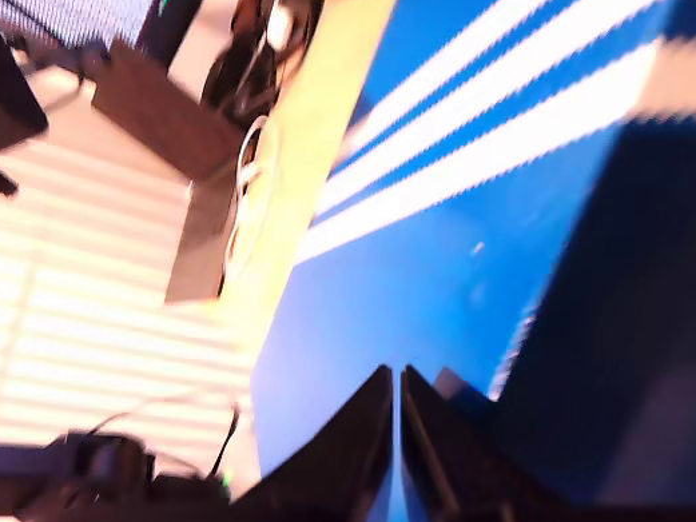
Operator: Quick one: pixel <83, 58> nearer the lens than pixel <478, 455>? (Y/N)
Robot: N.
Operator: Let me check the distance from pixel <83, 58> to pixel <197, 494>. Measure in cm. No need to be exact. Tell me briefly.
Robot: The distance is about 41 cm.
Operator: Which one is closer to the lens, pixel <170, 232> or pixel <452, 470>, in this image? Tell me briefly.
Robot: Should be pixel <452, 470>.
